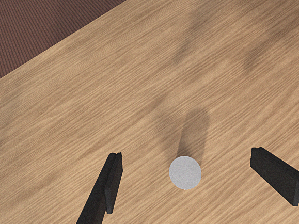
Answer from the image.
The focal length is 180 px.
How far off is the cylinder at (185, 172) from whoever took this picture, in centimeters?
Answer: 13.6 cm
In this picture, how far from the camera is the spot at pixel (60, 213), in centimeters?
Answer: 17.5 cm
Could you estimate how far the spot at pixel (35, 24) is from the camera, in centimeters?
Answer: 159.4 cm
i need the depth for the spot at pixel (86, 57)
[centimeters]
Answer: 25.6 cm
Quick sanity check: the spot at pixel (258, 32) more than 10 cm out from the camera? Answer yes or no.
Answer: yes
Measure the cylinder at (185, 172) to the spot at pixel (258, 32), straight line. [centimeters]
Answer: 19.9 cm
